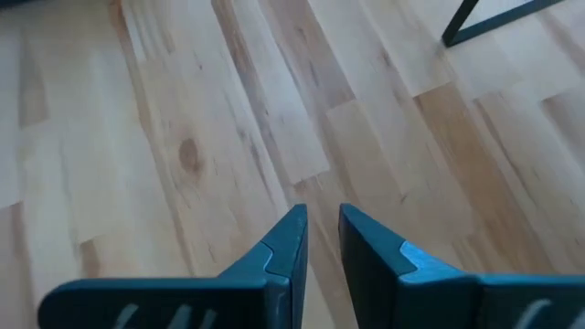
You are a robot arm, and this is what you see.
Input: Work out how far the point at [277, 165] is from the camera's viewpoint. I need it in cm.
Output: 25.4 centimetres.
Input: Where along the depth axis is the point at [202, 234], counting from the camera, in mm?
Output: 245 millimetres.
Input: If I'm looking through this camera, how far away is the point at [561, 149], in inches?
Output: 9.3 inches.
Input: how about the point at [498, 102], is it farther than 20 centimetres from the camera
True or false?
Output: True.
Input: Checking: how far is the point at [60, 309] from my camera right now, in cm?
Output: 3.6 centimetres.
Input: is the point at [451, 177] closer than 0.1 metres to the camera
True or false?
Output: False.
